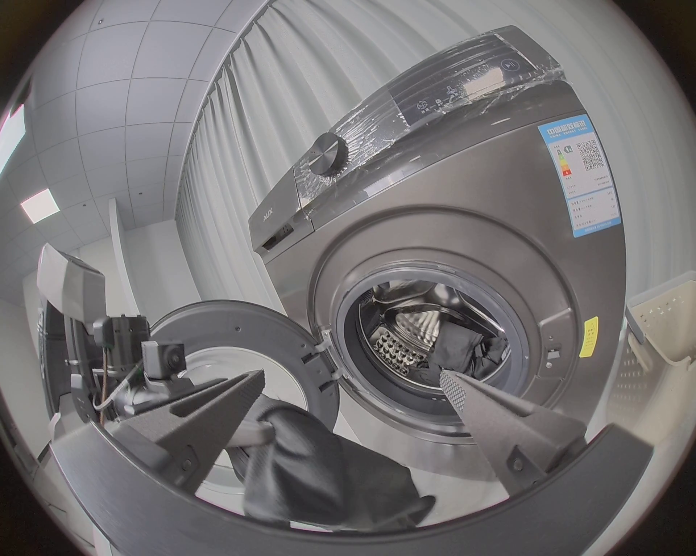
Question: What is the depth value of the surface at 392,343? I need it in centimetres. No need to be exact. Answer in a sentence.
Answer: The range from the camera to the surface at 392,343 is 61 cm.

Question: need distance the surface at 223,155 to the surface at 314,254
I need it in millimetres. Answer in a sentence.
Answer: A string stretched from the surface at 223,155 to the surface at 314,254 would measure 1766 mm.

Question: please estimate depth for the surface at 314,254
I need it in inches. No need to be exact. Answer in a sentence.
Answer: Looking through the camera, the surface at 314,254 is about 12 in away.

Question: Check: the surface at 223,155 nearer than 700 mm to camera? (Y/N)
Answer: N

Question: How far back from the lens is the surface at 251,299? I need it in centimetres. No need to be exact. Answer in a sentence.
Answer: Relative to the camera, the surface at 251,299 sits at a depth of 166 cm.

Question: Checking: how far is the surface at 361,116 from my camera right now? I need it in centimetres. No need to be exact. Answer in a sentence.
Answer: The surface at 361,116 has a depth from the camera of 19 cm.

